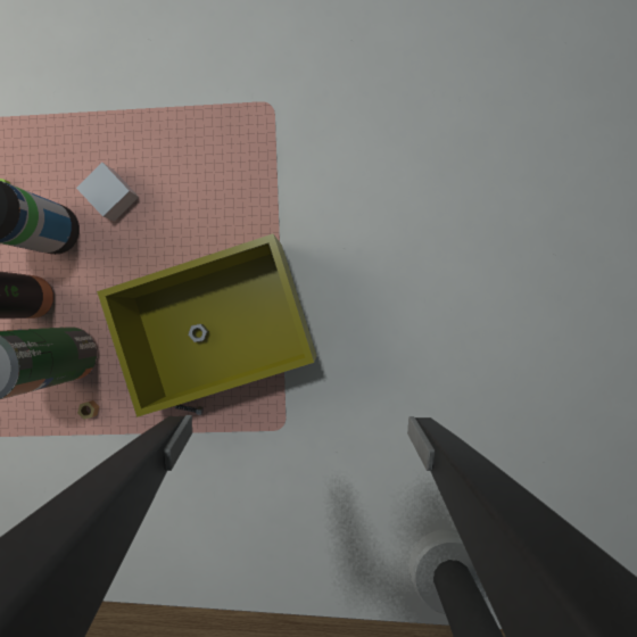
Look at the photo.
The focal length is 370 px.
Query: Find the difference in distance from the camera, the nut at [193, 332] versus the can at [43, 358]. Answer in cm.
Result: The nut at [193, 332] is farther by 7.5 cm.
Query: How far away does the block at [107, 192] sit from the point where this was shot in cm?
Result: 43.4 cm or so.
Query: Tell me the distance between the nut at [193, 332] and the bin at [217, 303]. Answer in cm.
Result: 4.6 cm or so.
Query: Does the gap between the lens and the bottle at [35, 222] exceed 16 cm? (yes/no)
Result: Yes.
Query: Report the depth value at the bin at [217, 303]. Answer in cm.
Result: Roughly 45.0 cm from the viewpoint.
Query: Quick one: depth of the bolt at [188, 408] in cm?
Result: About 45.0 cm from the camera.
